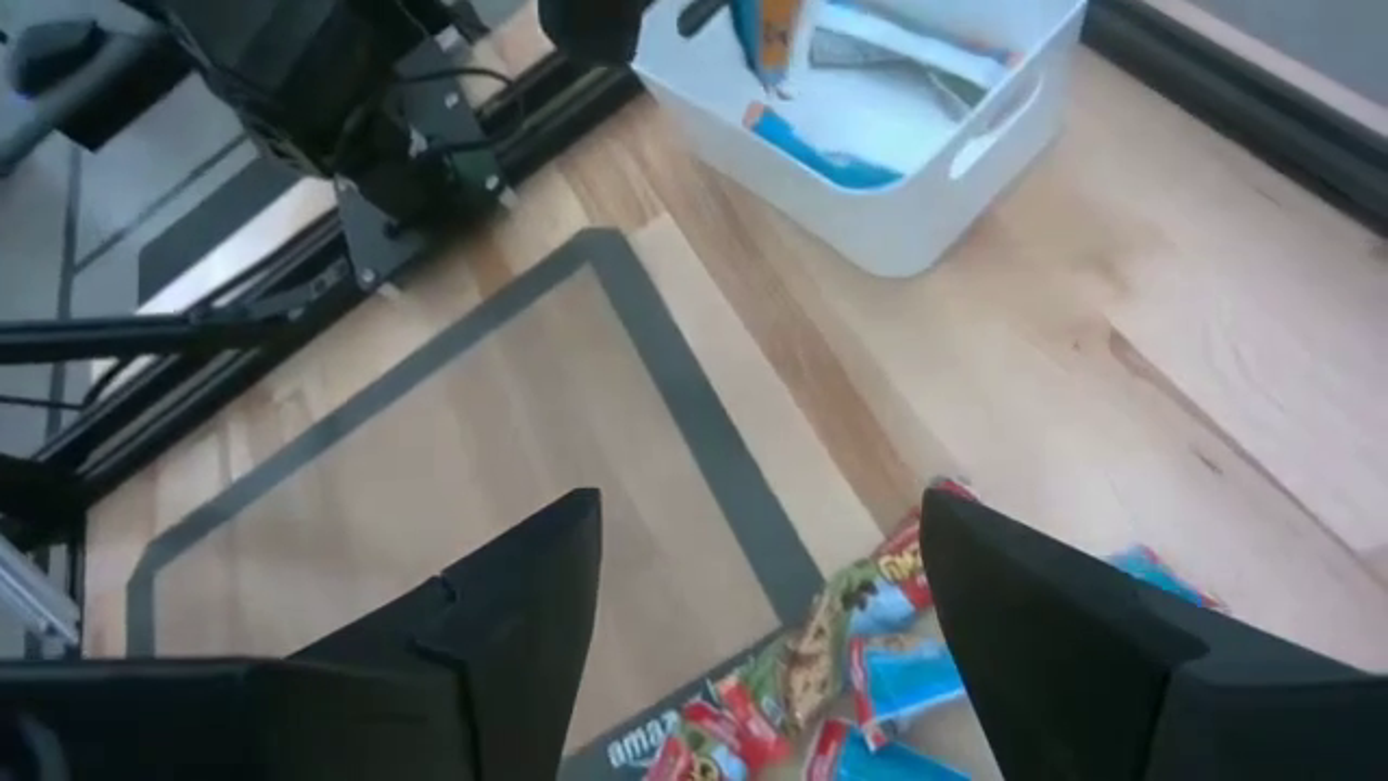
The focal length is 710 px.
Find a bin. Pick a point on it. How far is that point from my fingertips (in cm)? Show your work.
Where the fingertips would meet: pixel (765, 515), depth ~ 10.9 cm
Bin: pixel (890, 131), depth ~ 37.5 cm
Ahead = object depth - fingertip depth = 37.5 - 10.9 = 26.6 cm
Right of the fingertips ~ 9.3 cm
Down from the fingertips ~ -16.0 cm
Distance = sqrt(ahead**2 + right**2 + down**2) = sqrt(26.6**2 + 9.3**2 + (-16.0)**2) = 32.4 cm
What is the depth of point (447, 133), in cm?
47.0
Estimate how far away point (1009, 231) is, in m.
0.332
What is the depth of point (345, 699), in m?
0.042
